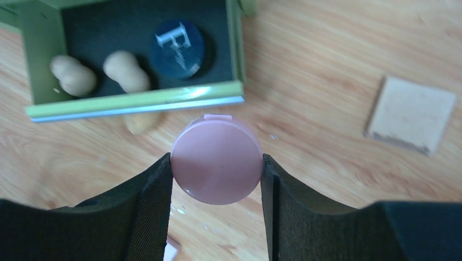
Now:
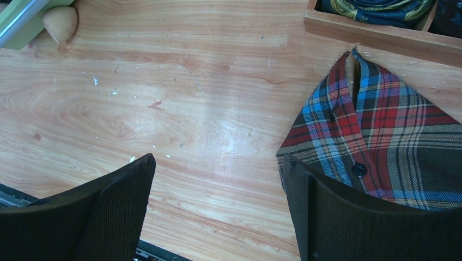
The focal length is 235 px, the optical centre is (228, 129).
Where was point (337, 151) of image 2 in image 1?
out of view
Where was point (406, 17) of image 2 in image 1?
out of view
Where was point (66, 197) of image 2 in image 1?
on the gripper
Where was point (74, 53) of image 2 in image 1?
[142, 143]
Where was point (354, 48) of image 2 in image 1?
out of view
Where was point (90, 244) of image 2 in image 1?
on the gripper
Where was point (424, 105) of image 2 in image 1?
out of view
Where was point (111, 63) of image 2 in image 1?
hidden
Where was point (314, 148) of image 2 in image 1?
out of view
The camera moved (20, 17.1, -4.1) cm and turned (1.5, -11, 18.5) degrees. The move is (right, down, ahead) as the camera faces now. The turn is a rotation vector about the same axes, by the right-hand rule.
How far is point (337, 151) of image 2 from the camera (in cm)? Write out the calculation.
In image 1: out of view, so can't triangulate
Estimated depth ≈ 23.0 cm
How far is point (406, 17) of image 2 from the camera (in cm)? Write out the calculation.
In image 1: out of view, so can't triangulate
Estimated depth ≈ 16.9 cm
